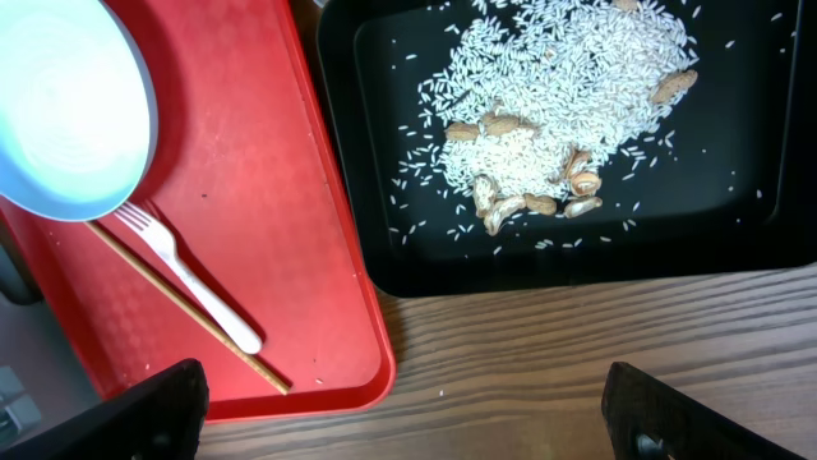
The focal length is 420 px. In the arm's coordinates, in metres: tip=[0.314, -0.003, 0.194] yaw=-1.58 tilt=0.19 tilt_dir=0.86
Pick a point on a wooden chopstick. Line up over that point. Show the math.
Wooden chopstick: at (120, 249)
Going straight down, the gripper lands at: (447, 192)
Offset right in the picture: about -0.270 m
Offset up in the picture: about -0.060 m
Picture right, in the arm's axes = (cos(yaw), sin(yaw)) = (cos(-1.58), sin(-1.58)) = (-0.009, -1.000)
Picture up, in the arm's axes = (-sin(yaw), cos(yaw)) = (1.000, -0.009)
Move = offset right * picture right + offset up * picture up = -0.270 * (-0.009, -1.000) + (-0.060) * (1.000, -0.009) = (-0.058, 0.271) m
Target = tip + move = (0.314, -0.003) + (-0.058, 0.271) = (0.256, 0.268) m
Length of the move = sqrt((-0.058)^2 + 0.271^2) = 0.277 m
Lined up before the move (within 0.02 m)? 0.277 >= 0.02, so no
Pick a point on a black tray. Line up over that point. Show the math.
Black tray: at (710, 230)
Going straight down, the gripper lands at: (447, 192)
Offset right in the picture: about 0.169 m
Offset up in the picture: about -0.017 m
Picture right, in the arm's axes = (cos(yaw), sin(yaw)) = (cos(-1.58), sin(-1.58)) = (-0.009, -1.000)
Picture up, in the arm's axes = (-sin(yaw), cos(yaw)) = (1.000, -0.009)
Move = offset right * picture right + offset up * picture up = 0.169 * (-0.009, -1.000) + (-0.017) * (1.000, -0.009) = (-0.019, -0.169) m
Target = tip + move = (0.314, -0.003) + (-0.019, -0.169) = (0.295, -0.172) m
Length of the move = sqrt((-0.019)^2 + (-0.169)^2) = 0.170 m
Lined up before the move (within 0.02 m)? 0.170 >= 0.02, so no
